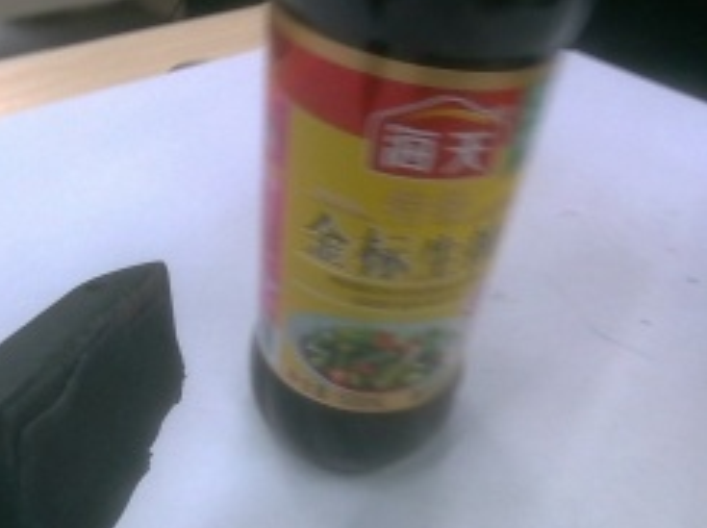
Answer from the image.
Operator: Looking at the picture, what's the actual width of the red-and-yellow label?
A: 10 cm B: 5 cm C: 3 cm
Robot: B
